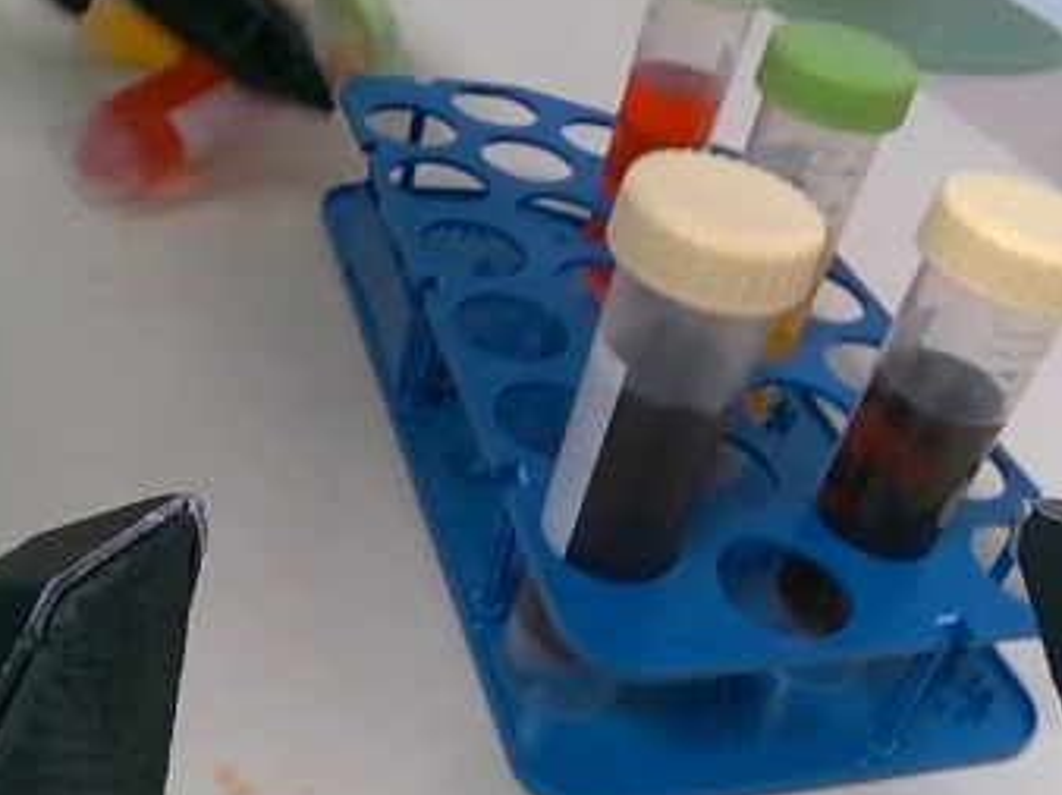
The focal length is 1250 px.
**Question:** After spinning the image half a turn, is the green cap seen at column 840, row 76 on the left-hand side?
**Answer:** yes

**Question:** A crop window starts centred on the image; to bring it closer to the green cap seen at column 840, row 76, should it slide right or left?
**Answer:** right

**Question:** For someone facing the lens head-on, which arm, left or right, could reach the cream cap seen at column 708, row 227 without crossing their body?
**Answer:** left

